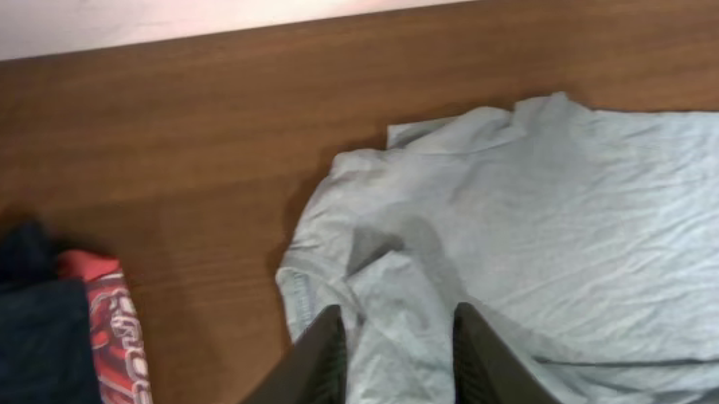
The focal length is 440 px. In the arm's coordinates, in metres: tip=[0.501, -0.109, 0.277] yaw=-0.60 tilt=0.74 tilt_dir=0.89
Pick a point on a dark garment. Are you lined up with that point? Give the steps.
Dark garment: at (32, 364)
Going straight down, the gripper lands at: (374, 306)
Gap right in the image: about -0.219 m
Gap up in the image: about -0.038 m
Image right, in the arm's axes = (cos(yaw), sin(yaw)) = (cos(-0.60), sin(-0.60)) = (0.825, -0.565)
Image up, in the arm's axes = (-sin(yaw), cos(yaw)) = (0.565, 0.825)
Move = gap right * image right + gap up * image up = -0.219 * (0.825, -0.565) + (-0.038) * (0.565, 0.825) = (-0.202, 0.092) m
Target = tip + move = (0.501, -0.109) + (-0.202, 0.092) = (0.299, -0.017) m
Distance to move = sqrt((-0.202)^2 + 0.092^2) = 0.222 m
Lined up (within 0.02 m)? 0.222 >= 0.02, so no
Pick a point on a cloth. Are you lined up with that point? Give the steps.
Cloth: at (624, 230)
Going straight down, the gripper lands at: (374, 306)
Gap right in the image: about 0.227 m
Gap up in the image: about 0.070 m
Image right, in the arm's axes = (cos(yaw), sin(yaw)) = (cos(-0.60), sin(-0.60)) = (0.825, -0.565)
Image up, in the arm's axes = (-sin(yaw), cos(yaw)) = (0.565, 0.825)
Move = gap right * image right + gap up * image up = 0.227 * (0.825, -0.565) + 0.070 * (0.565, 0.825) = (0.227, -0.071) m
Target = tip + move = (0.501, -0.109) + (0.227, -0.071) = (0.728, -0.180) m
Distance to move = sqrt(0.227^2 + (-0.071)^2) = 0.238 m
Lined up (within 0.02 m)? 0.238 >= 0.02, so no
